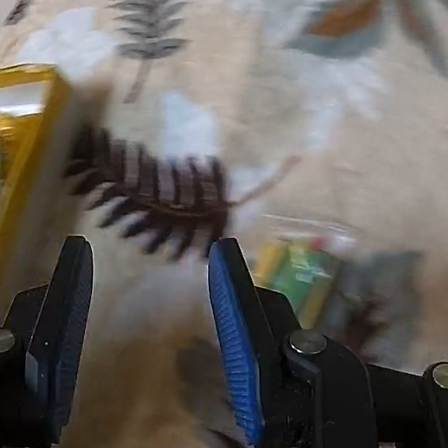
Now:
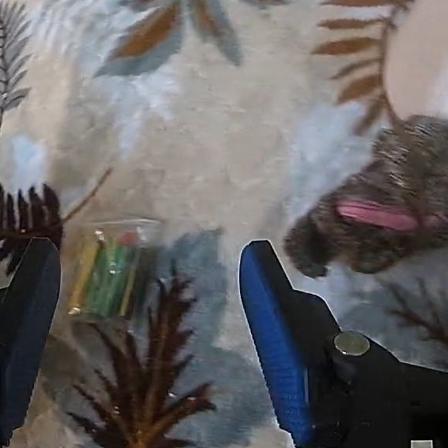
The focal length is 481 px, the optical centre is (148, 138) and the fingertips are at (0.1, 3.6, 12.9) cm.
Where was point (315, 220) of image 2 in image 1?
out of view
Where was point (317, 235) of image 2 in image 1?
out of view
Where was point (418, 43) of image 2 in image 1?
out of view
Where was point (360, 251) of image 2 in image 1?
out of view
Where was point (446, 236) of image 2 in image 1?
out of view
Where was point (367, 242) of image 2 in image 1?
out of view
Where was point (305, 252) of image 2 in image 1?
out of view
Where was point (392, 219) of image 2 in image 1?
out of view
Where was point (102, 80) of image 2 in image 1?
[291, 54]
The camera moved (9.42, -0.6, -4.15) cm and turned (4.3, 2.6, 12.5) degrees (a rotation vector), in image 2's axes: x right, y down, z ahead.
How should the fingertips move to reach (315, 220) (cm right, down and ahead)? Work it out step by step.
Same point in image 1: out of view, so can't triangulate
Depth ≈ 18.1 cm
Right of the camera ≈ 6.7 cm
Down from the camera ≈ 3.3 cm
From the fingertips = (right, down, depth) - fingertips = (6.7, 3.3, 18.1) - (0.1, 3.6, 12.9) = (6.6, -0.3, 5.2) cm
Would the fingertips close on that exact spot? no
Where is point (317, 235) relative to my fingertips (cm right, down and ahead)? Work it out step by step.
Same point in image 1: out of view, so can't triangulate
Depth ≈ 18.6 cm
Right of the camera ≈ 6.9 cm
Down from the camera ≈ 4.0 cm
From the fingertips = (right, down, depth) - fingertips = (6.9, 4.0, 18.6) - (0.1, 3.6, 12.9) = (6.8, 0.4, 5.7) cm
Would the fingertips close on that exact spot? no
